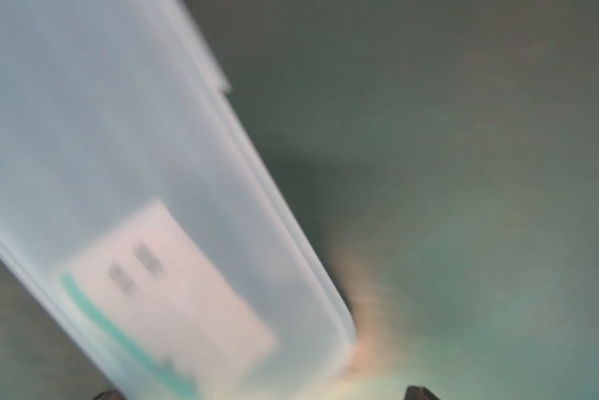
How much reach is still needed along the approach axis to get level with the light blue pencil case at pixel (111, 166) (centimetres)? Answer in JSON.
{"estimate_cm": 2.8}
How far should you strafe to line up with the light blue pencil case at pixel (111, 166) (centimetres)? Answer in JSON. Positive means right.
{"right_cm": -5.0}
